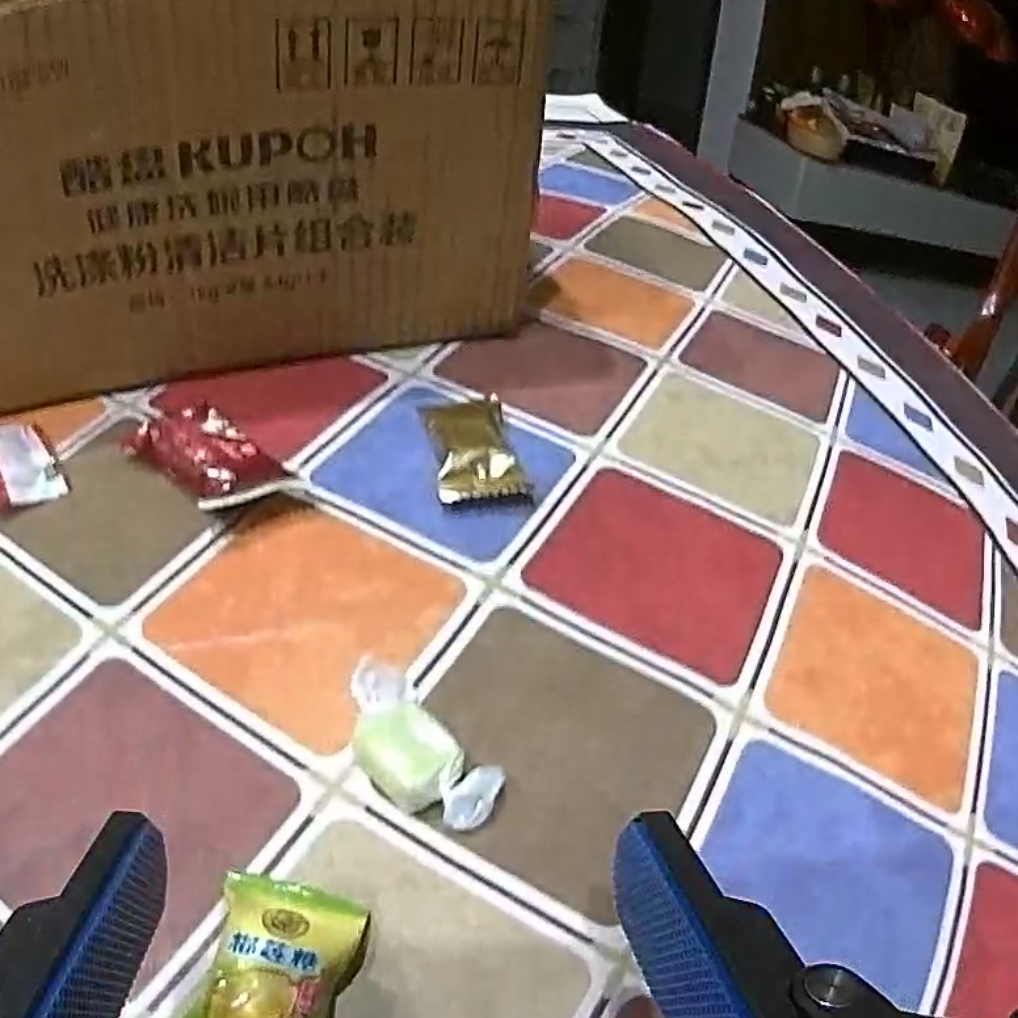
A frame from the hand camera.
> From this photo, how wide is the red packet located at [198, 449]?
2.5cm
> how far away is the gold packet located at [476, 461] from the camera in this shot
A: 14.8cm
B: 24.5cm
B
